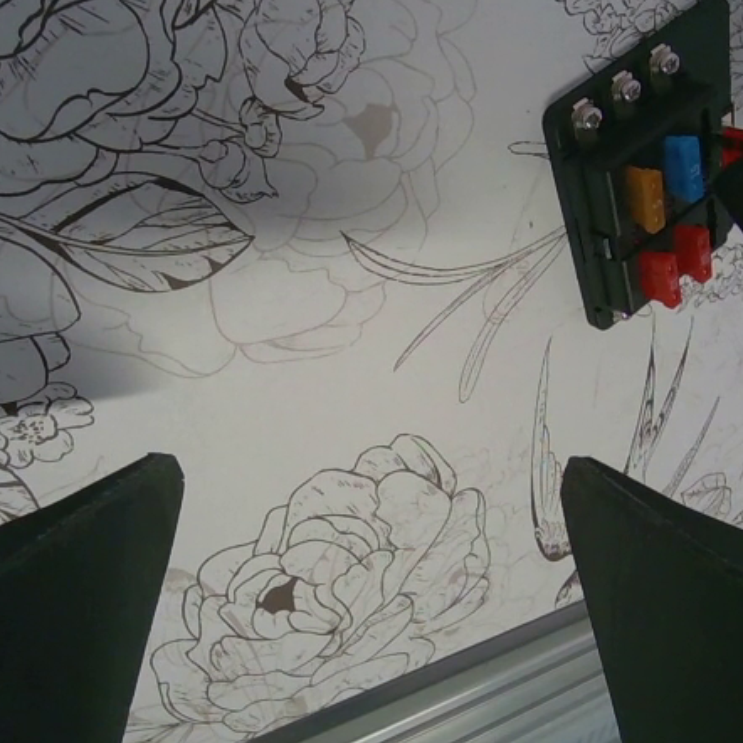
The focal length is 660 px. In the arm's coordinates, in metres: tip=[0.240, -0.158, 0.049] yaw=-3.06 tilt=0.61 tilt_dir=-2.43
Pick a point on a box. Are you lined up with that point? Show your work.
Box: pixel (599, 204)
Going straight down, the gripper lands at: (274, 380)
Error right in the picture ≈ 0.103 m
Error up in the picture ≈ 0.039 m
Picture right, in the arm's axes = (cos(yaw), sin(yaw)) = (cos(-3.06), sin(-3.06)) = (-0.997, -0.082)
Picture up, in the arm's axes = (-sin(yaw), cos(yaw)) = (0.082, -0.997)
Move = error right · picture right + error up · picture up = 0.103 · (-0.997, -0.082) + 0.039 · (0.082, -0.997) = (-0.099, -0.047) m
New position = tip + move = (0.240, -0.158) + (-0.099, -0.047) = (0.141, -0.205) m
Distance to move = √((-0.099)² + (-0.047)²) = 0.110 m
Lined up (within 0.02 m)? 0.110 ≥ 0.02, so no
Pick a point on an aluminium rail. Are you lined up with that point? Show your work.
Aluminium rail: pixel (511, 723)
Going straight down, the gripper lands at: (274, 380)
Error right in the picture ≈ 0.120 m
Error up in the picture ≈ -0.256 m
Picture right, in the arm's axes = (cos(yaw), sin(yaw)) = (cos(-3.06), sin(-3.06)) = (-0.997, -0.082)
Picture up, in the arm's axes = (-sin(yaw), cos(yaw)) = (0.082, -0.997)
Move = error right · picture right + error up · picture up = 0.120 · (-0.997, -0.082) + (-0.256) · (0.082, -0.997) = (-0.141, 0.245) m
New position = tip + move = (0.240, -0.158) + (-0.141, 0.245) = (0.099, 0.087) m
Distance to move = √((-0.141)² + 0.245²) = 0.283 m
Lined up (within 0.02 m)? 0.283 ≥ 0.02, so no
